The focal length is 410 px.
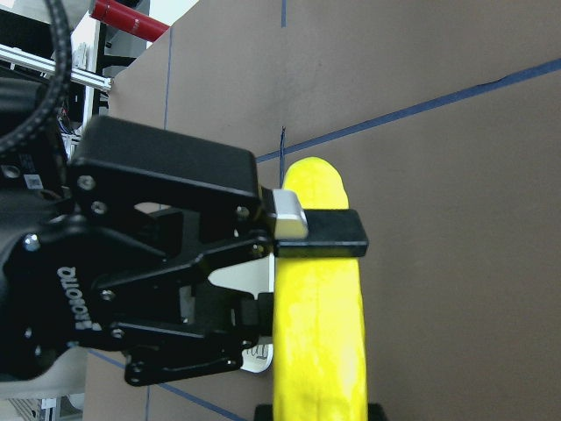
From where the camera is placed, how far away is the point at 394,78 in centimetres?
47.4

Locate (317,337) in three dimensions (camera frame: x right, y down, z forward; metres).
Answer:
(0.012, 0.042, 0.133)

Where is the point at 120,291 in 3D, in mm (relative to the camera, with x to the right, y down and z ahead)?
(-59, 30, 148)

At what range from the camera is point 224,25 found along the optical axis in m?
0.78

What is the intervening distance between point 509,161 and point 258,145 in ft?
1.25

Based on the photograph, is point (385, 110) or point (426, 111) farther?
point (385, 110)

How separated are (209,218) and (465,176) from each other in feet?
1.09

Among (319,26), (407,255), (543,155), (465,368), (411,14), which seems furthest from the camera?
(319,26)

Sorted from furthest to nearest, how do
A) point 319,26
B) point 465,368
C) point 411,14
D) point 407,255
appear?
point 319,26 → point 411,14 → point 407,255 → point 465,368

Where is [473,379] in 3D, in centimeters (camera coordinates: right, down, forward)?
(17.5, 15.5, 36.9)

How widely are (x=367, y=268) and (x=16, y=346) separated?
1.251 ft

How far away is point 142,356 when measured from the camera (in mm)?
184

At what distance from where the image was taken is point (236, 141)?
70.5cm

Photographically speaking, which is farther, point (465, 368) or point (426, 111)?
point (426, 111)

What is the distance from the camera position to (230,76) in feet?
2.44

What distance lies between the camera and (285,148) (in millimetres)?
604

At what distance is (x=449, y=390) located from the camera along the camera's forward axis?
1.261ft

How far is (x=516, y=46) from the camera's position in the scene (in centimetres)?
37.6

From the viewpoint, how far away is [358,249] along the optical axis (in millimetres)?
154

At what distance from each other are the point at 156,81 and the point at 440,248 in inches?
32.66

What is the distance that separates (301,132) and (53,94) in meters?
0.46

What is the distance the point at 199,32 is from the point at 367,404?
34.08 inches

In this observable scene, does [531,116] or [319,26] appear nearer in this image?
[531,116]
